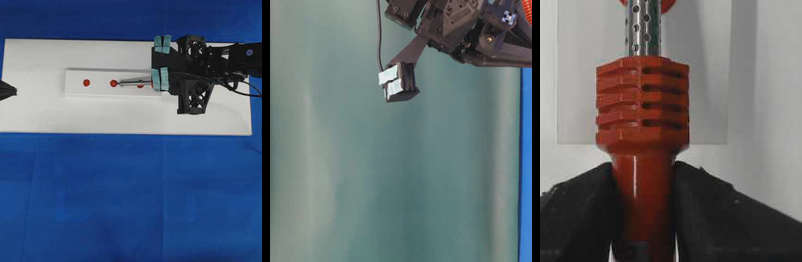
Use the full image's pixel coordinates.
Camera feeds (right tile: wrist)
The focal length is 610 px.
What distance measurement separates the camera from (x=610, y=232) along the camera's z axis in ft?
0.49

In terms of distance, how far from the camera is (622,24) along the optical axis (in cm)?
19.6

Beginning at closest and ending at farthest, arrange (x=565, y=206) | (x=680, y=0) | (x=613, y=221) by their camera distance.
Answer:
(x=565, y=206) < (x=613, y=221) < (x=680, y=0)

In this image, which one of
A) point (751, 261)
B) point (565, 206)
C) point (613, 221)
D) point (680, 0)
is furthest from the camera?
point (680, 0)

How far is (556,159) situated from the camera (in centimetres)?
20.7

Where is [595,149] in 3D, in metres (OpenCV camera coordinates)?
(-0.026, 0.006, 0.209)

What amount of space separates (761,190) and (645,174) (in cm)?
8.1

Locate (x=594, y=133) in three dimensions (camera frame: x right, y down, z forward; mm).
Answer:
(-24, 1, 191)

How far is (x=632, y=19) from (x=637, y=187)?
4.4 cm

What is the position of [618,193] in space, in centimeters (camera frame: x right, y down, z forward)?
(-1.3, 1.6, 15.2)

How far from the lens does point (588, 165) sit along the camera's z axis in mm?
209

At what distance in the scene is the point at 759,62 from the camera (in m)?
0.22

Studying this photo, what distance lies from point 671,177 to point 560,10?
0.07m

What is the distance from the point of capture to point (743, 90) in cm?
21.8

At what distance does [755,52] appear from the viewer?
0.22m

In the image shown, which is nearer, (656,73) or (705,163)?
(656,73)

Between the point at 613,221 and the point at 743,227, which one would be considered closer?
the point at 743,227

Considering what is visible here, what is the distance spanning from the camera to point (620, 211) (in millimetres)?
151

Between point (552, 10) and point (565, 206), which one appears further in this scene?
point (552, 10)

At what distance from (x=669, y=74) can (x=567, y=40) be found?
0.05 metres

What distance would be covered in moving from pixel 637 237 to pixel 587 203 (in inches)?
1.50

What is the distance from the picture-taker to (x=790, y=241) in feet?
0.29

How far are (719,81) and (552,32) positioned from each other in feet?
0.19
